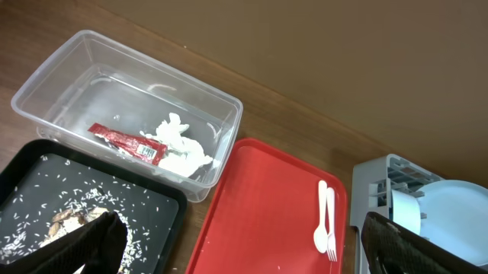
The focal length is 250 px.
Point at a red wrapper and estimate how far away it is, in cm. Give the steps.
Pixel: (142, 148)
Endpoints: (91, 125), (162, 156)
Size in the image = sqrt((162 - 91)^2 + (156 - 125)^2) = 77 px
Real size: about 13.6 cm
Depth = focal length * real size / size in the image = 250 * 13.6 / 77 = 44.2 cm
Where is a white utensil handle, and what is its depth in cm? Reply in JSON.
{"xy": [331, 194], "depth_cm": 57.2}
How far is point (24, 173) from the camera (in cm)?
39.4
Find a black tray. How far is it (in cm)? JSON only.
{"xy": [156, 211], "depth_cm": 43.9}
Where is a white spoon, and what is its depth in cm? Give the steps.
Pixel: (321, 231)
Endpoints: (320, 180), (320, 252)
Size in the image = 252 - 180 = 72 px
Real size: about 15.4 cm
Depth = focal length * real size / size in the image = 250 * 15.4 / 72 = 53.5 cm
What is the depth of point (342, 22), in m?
0.470
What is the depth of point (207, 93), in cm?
47.2
